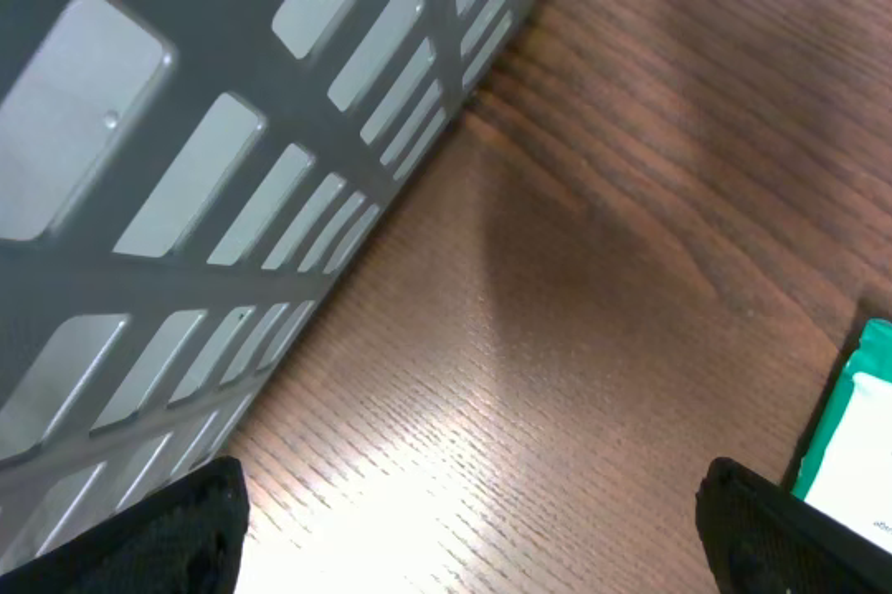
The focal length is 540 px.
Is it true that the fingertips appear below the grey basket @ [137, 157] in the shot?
Yes
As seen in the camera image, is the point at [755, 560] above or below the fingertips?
Below
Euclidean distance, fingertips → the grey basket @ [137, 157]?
Roughly 3.0 inches
